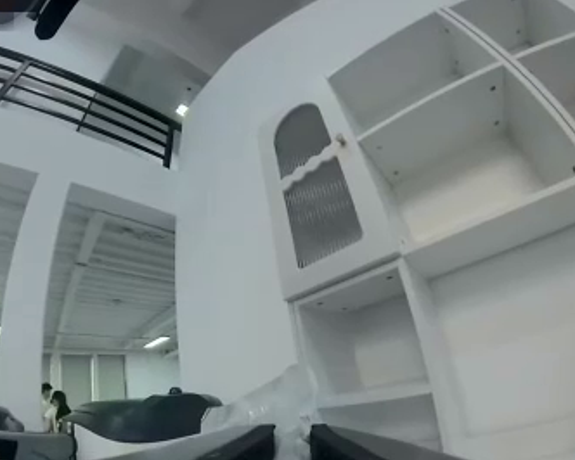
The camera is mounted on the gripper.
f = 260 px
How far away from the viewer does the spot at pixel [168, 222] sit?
About 207.0 cm.
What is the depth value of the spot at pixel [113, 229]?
About 228.3 cm.
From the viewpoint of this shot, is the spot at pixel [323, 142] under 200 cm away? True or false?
True.
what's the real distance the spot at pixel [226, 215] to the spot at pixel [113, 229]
About 154.5 cm.
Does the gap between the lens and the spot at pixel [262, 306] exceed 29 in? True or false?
True.
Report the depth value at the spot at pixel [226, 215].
About 145.9 cm.
